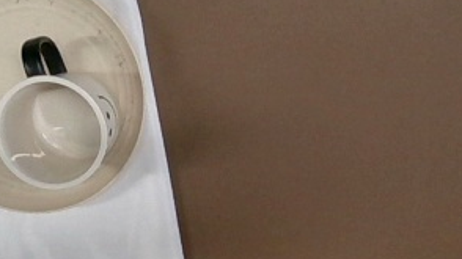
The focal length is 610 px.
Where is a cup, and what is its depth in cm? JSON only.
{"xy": [58, 116], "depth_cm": 58.3}
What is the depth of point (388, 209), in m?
0.608
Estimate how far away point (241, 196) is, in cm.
60.9
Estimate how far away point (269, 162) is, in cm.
59.9
